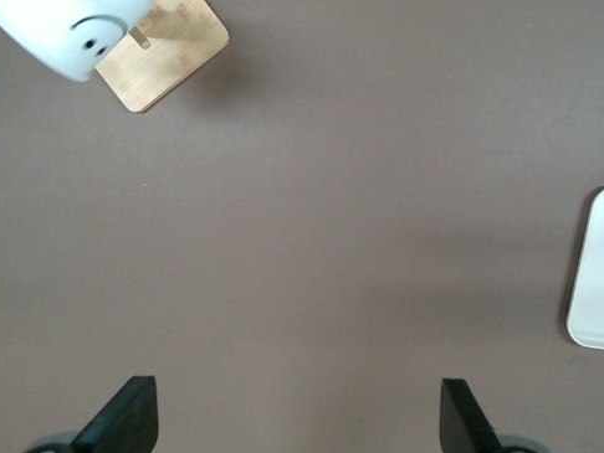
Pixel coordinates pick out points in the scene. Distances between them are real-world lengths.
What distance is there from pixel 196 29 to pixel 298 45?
0.128m

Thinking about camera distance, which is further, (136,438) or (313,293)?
(313,293)

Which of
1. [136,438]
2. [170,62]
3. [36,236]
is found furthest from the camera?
[36,236]

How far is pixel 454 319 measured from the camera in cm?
64.2

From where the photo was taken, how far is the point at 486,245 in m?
0.627

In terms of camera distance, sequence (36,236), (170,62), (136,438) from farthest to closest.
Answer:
(36,236)
(170,62)
(136,438)

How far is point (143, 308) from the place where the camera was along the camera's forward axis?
0.662m

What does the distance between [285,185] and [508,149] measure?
295 mm

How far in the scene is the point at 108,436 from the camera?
12.2cm

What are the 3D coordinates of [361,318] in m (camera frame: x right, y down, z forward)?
(0.080, 0.124, 0.648)

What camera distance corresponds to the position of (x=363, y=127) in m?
0.617

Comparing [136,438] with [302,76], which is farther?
[302,76]

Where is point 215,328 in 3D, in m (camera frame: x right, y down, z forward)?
(-0.116, 0.138, 0.660)

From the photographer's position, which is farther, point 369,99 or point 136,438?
point 369,99

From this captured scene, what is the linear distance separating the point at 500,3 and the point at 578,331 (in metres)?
0.444

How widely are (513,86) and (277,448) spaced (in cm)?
58.5

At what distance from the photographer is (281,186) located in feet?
2.073

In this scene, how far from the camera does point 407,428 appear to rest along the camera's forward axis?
2.180 feet

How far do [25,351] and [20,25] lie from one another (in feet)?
1.654

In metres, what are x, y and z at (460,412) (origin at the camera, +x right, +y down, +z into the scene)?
(0.042, 0.049, 0.126)

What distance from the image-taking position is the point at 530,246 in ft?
2.047

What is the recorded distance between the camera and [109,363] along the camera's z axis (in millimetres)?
674

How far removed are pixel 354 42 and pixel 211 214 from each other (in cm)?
28.7
